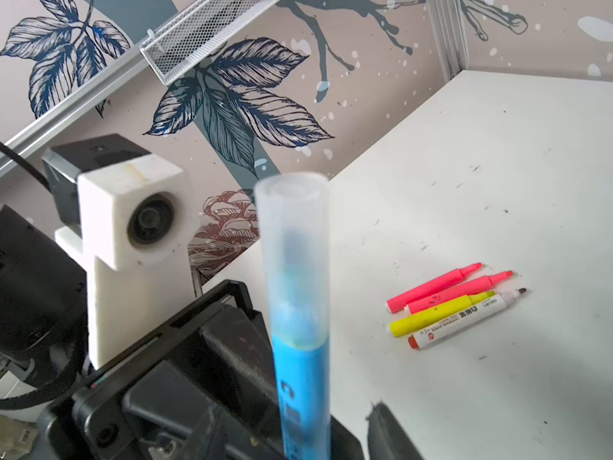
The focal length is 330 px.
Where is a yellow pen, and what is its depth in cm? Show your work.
Position in the image: (442, 311)
Edge pixels: (390, 331), (494, 292)
Size in pixels = sqrt((494 - 390)**2 + (331 - 292)**2) = 111 px
Physical size ~ 12.1 cm
Depth = focal length * physical size / size in pixels = 330 * 12.1 / 111 = 36.0 cm
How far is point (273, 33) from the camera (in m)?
0.60
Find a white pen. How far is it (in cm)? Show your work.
Position in the image: (471, 315)
Edge pixels: (410, 345), (525, 288)
Size in pixels = sqrt((525 - 410)**2 + (345 - 288)**2) = 128 px
Physical size ~ 13.3 cm
Depth = focal length * physical size / size in pixels = 330 * 13.3 / 128 = 34.3 cm
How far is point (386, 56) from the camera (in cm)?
69.2
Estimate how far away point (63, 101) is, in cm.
49.9
